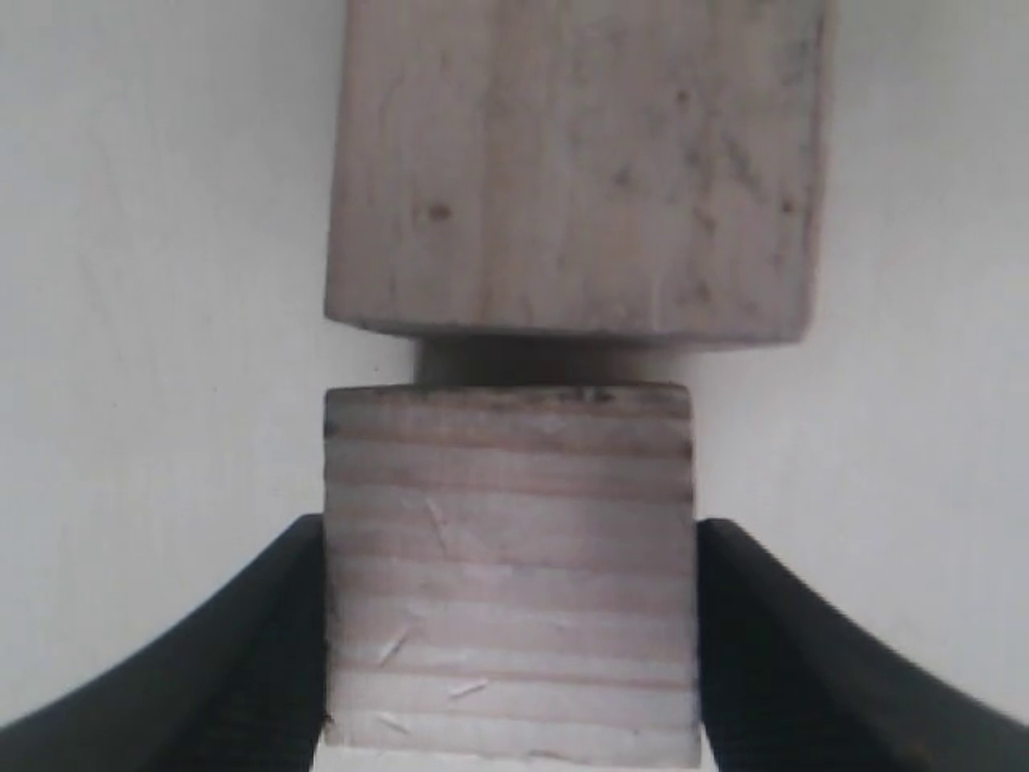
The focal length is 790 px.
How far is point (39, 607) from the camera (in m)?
0.160
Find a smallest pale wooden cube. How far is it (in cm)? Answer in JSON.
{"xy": [508, 529], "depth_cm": 10.2}
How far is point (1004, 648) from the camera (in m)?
0.156
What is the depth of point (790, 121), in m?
0.096
